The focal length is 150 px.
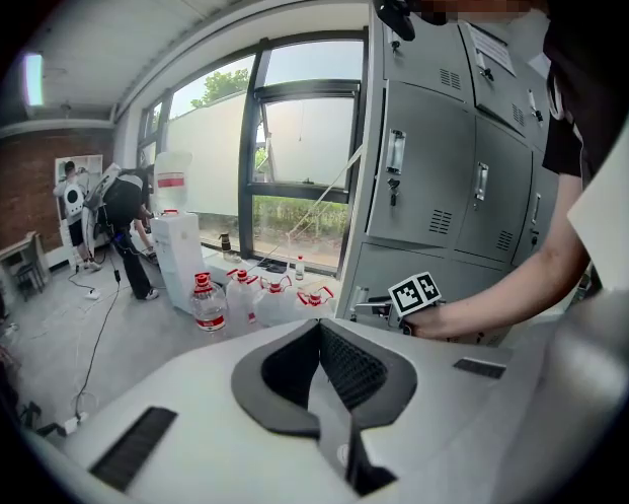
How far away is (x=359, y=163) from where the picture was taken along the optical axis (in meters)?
0.925

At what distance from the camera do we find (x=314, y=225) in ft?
4.141

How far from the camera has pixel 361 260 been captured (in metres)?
0.454

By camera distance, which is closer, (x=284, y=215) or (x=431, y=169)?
(x=431, y=169)

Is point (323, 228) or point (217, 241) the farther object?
point (217, 241)

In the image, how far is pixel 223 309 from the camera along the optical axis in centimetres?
93.7

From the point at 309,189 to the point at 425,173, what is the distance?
916mm

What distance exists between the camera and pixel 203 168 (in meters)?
1.285

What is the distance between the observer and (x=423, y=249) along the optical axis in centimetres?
39.3

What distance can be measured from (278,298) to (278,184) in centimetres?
88.9

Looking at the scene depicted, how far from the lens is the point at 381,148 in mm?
310

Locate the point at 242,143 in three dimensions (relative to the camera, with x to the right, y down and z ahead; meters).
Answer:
(-0.603, -0.902, 1.038)

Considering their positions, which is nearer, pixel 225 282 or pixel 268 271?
pixel 225 282

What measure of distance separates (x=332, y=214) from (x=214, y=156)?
1.323 m

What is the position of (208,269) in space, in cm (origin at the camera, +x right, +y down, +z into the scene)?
(-96.3, 16.2, 122.1)

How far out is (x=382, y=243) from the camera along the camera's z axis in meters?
0.421

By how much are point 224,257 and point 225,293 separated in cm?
51.6

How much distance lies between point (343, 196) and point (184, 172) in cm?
119.3

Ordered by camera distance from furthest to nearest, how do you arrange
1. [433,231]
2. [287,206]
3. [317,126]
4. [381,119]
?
[287,206] > [317,126] > [433,231] > [381,119]

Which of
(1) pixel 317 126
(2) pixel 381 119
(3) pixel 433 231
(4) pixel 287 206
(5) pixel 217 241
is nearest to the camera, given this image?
(2) pixel 381 119

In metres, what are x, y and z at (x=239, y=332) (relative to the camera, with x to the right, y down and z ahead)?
(-0.568, 0.613, 1.025)

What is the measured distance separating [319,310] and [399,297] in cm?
60.4

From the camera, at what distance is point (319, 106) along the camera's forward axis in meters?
0.879
